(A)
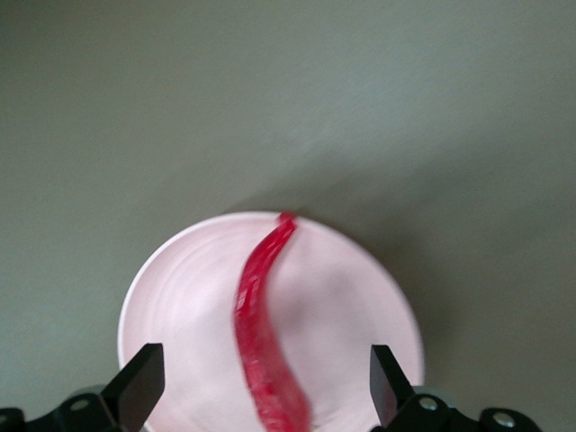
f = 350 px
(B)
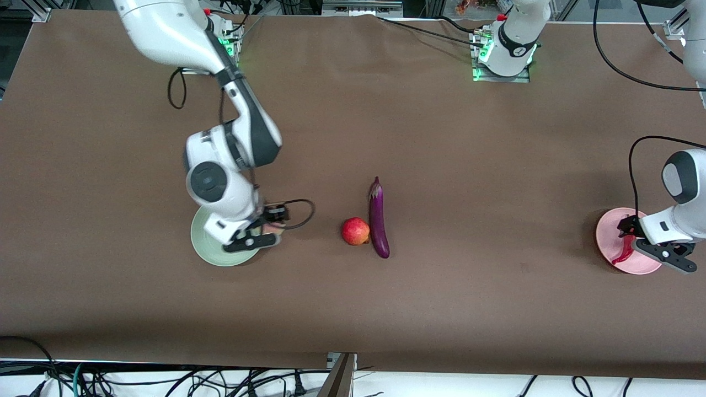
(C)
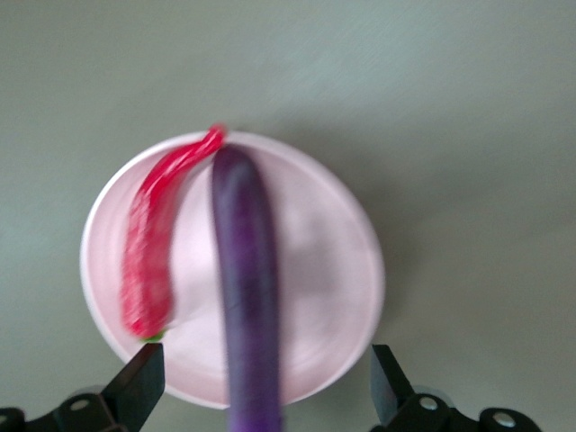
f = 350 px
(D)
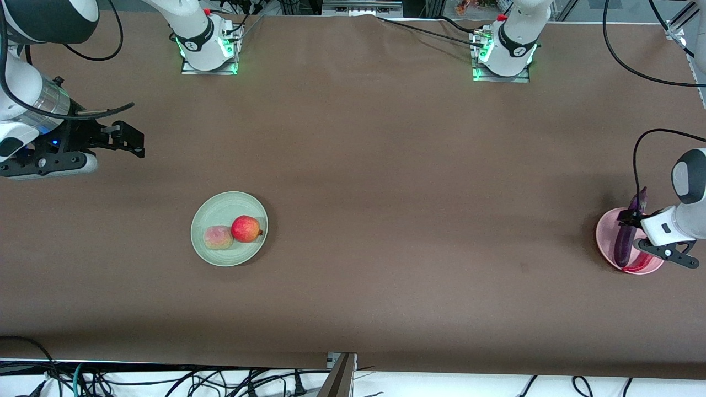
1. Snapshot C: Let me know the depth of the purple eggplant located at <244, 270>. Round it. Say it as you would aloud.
twenty-one centimetres
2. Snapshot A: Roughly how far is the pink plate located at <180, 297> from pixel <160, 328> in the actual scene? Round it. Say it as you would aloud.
three centimetres
